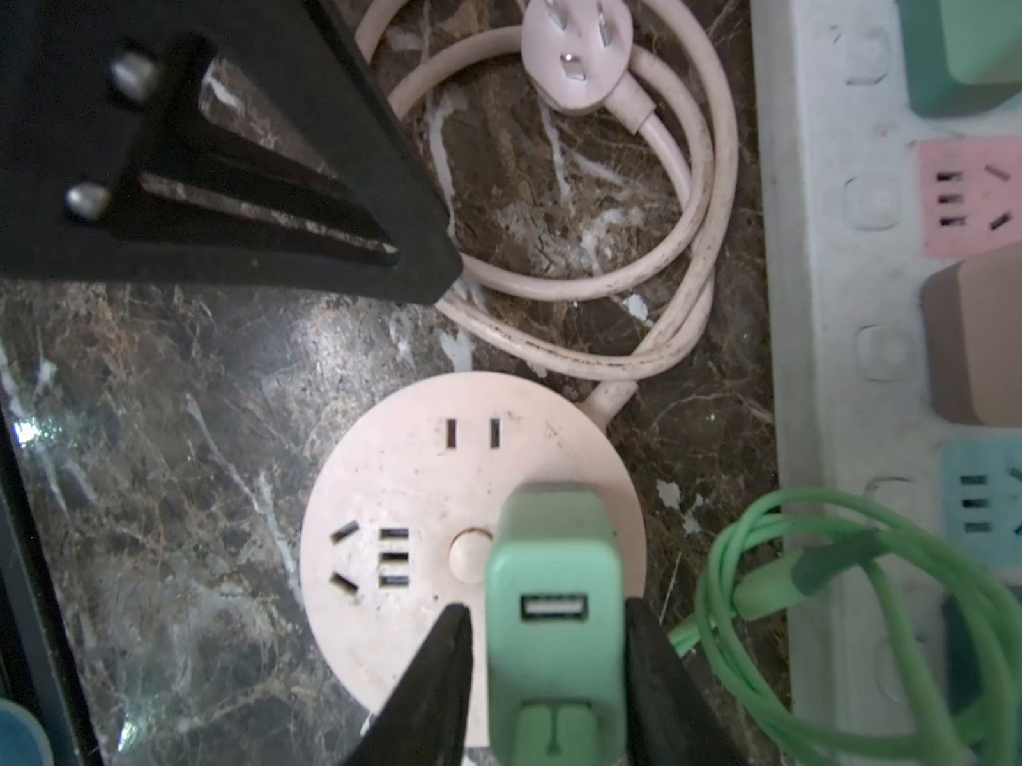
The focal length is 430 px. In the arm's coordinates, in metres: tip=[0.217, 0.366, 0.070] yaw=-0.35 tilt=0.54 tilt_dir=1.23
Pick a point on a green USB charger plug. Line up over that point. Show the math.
Green USB charger plug: pixel (556, 563)
Where the gripper would land: (539, 624)
Error right in the image ≈ 0.003 m
Error up in the image ≈ 0.018 m
Image right, in the arm's axes = (cos(yaw), sin(yaw)) = (cos(-0.35), sin(-0.35)) = (0.939, -0.343)
Image up, in the arm's axes = (-sin(yaw), cos(yaw)) = (0.343, 0.939)
Move = error right × image right + error up × image up = 0.003 × (0.939, -0.343) + 0.018 × (0.343, 0.939) = (0.009, 0.016) m
Target = tip + move = (0.217, 0.366) + (0.009, 0.016) = (0.226, 0.382) m
Distance to move = √(0.009² + 0.016²) = 0.018 m
Lined up before moving (within 0.02 m)? 0.018 < 0.02, so yes
